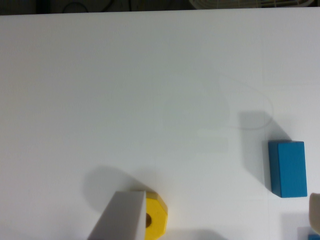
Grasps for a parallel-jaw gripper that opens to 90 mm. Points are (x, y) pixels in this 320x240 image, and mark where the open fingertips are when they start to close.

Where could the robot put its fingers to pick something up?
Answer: [[261, 168], [307, 165]]

